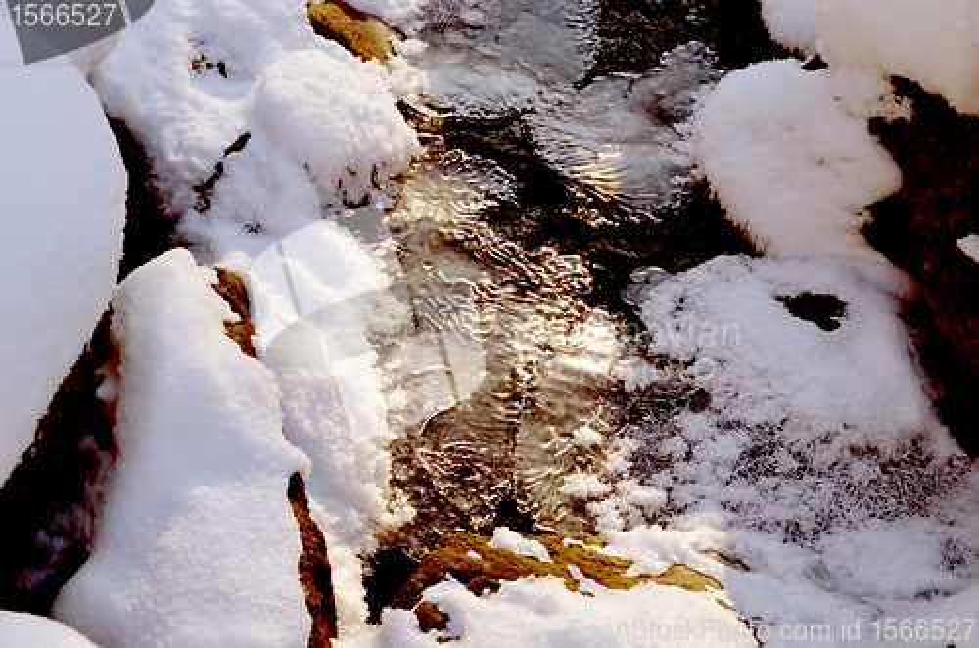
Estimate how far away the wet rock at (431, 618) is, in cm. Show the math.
Edges: (416, 616), (449, 616)
Actual size ≈ 9.4 cm
Size in pixels = 449 − 416 = 33 px
Focal length ≈ 670 px
Distance from the camera = focal length × actual size ÷ size in pixels = 670 × 9.4 ÷ 33 = 190.8 cm
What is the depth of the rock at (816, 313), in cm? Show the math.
Edges: (776, 296), (840, 326)
Actual size ≈ 32.0 cm
Size in pixels = √((840 − 776)² + (326 − 296)²) = 71 px
Distance from the camera = focal length × actual size ÷ size in pixels = 670 × 32.0 ÷ 71 = 302.0 cm
